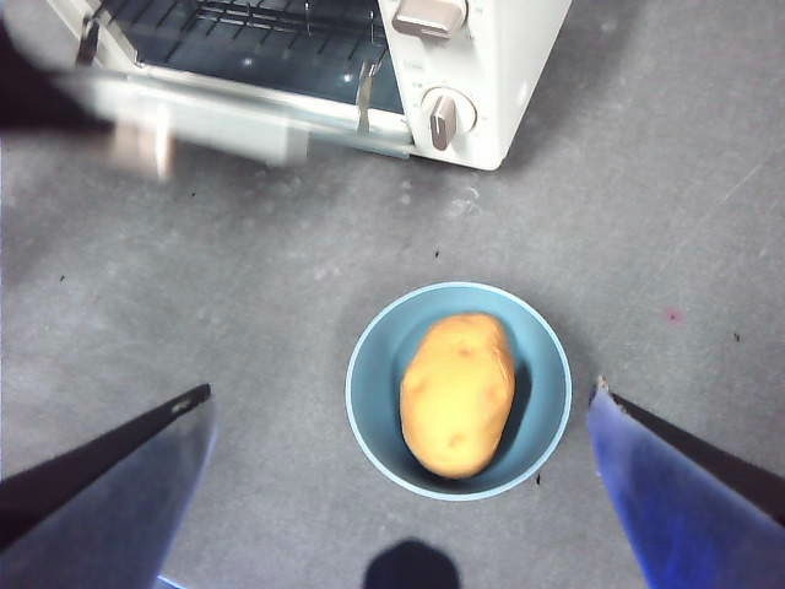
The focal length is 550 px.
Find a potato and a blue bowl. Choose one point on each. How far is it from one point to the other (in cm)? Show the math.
Potato: at (459, 394), depth: about 29.0 cm
Blue bowl: at (373, 406), depth: about 32.0 cm
Gap in the image plane: about 4.8 cm
Depth gap = 32.0 - 29.0 = 3.0 cm
Distance = sqrt(gap in the image plane^2 + depth gap^2) = sqrt(4.8^2 + 3.0^2) = 5.7 cm
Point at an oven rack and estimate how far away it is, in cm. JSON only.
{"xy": [282, 23], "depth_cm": 49.0}
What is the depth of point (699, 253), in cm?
36.7
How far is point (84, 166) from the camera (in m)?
0.497
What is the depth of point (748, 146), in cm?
39.7
